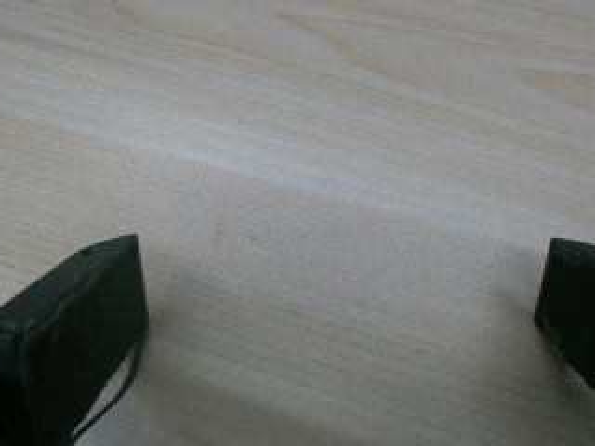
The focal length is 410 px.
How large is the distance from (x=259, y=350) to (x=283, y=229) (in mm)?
31

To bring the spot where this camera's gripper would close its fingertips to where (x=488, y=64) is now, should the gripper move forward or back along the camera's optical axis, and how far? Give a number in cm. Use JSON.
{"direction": "forward", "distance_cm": 2.2}

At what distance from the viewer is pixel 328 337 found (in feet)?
0.308

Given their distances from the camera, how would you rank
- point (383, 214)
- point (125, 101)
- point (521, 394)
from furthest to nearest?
point (125, 101)
point (383, 214)
point (521, 394)

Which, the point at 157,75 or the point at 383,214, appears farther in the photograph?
the point at 157,75

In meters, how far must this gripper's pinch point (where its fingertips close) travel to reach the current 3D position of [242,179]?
0.032

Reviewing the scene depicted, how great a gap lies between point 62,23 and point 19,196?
74 millimetres

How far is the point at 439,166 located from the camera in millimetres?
115

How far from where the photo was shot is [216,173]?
4.54 inches

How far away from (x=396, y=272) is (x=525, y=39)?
0.334 feet

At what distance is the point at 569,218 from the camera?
107mm

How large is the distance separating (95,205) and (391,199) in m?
0.081

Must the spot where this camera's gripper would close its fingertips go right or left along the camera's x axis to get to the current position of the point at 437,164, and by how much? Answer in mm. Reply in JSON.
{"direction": "right", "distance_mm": 30}

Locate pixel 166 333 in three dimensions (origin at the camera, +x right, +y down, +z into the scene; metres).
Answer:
(-0.031, 0.026, 0.095)

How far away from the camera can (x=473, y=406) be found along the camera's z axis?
8.7cm

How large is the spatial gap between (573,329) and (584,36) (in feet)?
0.390

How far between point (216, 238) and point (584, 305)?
8.1 centimetres

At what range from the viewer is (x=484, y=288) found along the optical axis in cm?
9.8

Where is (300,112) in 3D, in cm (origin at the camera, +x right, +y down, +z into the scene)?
(0.1, -3.4, 12.5)

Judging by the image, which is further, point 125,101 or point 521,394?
point 125,101

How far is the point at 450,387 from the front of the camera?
0.290 ft

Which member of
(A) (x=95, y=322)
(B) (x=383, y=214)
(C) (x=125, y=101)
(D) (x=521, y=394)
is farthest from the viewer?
(C) (x=125, y=101)

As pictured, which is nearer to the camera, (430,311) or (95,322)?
(95,322)

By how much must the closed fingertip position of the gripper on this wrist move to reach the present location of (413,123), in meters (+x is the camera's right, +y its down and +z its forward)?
(0.025, -0.037, 0.010)

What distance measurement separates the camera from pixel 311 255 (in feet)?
0.339

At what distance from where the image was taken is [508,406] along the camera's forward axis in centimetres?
8.6

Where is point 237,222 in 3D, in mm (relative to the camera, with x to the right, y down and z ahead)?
(-16, 0, 108)
